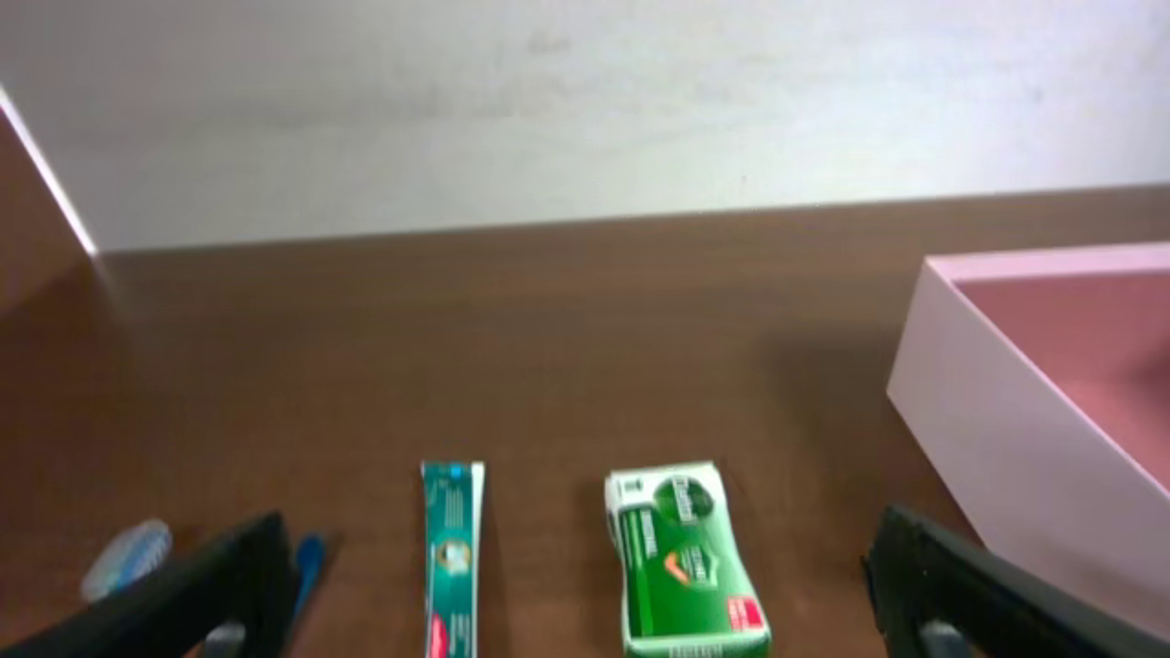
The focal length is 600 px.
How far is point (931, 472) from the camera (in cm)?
31.1
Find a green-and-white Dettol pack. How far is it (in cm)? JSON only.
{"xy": [691, 613], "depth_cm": 22.5}
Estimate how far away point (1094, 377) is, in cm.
35.6
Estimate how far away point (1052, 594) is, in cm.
6.5
